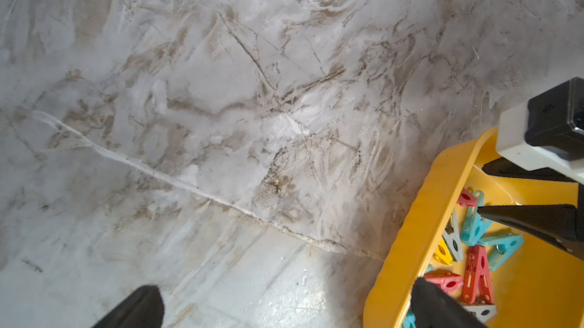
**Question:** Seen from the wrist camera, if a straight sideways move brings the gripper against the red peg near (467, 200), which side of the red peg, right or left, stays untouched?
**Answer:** Right.

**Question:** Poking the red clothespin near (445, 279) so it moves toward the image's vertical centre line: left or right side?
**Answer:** Right.

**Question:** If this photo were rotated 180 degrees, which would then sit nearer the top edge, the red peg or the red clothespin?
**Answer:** The red clothespin.

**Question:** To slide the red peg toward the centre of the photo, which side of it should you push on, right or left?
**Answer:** Right.

